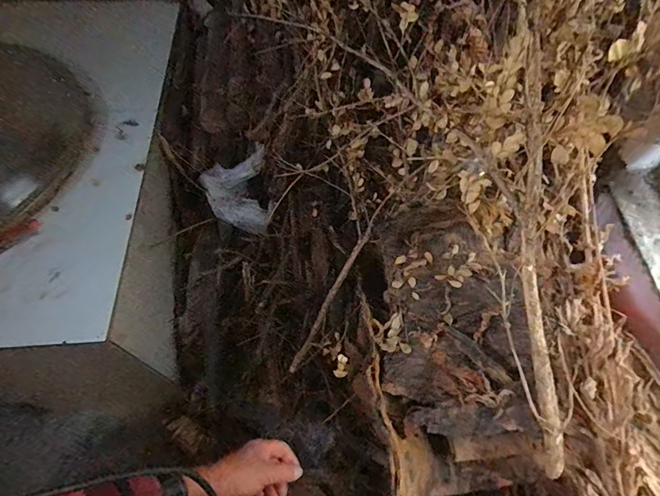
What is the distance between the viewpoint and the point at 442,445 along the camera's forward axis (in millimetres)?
559

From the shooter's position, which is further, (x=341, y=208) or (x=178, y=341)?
(x=178, y=341)

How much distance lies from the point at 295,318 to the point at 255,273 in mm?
139

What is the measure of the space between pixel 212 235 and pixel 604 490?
0.812 m

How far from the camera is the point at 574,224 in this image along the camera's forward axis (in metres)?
0.493

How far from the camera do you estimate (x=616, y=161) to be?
2.418 ft

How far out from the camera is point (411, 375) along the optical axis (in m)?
0.558

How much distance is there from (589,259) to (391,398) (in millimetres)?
303

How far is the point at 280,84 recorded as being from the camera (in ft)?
2.849

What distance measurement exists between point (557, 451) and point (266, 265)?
642 mm

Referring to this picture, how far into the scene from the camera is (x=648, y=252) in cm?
69.0

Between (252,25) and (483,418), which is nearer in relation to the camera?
(483,418)

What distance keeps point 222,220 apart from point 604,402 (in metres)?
0.742

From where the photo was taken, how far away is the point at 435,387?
0.539m

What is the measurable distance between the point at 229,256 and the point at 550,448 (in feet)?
2.370

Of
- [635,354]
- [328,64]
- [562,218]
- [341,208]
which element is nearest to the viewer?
[562,218]

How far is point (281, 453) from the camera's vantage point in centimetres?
53.8

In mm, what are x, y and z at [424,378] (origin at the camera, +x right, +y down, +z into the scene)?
(128, 175, 550)

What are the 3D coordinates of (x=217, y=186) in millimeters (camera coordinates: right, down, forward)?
(-258, -142, 940)

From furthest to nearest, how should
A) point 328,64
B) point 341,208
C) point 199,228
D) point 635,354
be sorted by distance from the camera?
1. point 199,228
2. point 341,208
3. point 328,64
4. point 635,354

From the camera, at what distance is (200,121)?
1.110 meters

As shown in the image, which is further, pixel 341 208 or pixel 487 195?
pixel 341 208

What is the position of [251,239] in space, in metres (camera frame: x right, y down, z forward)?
(-0.178, -0.019, 0.927)
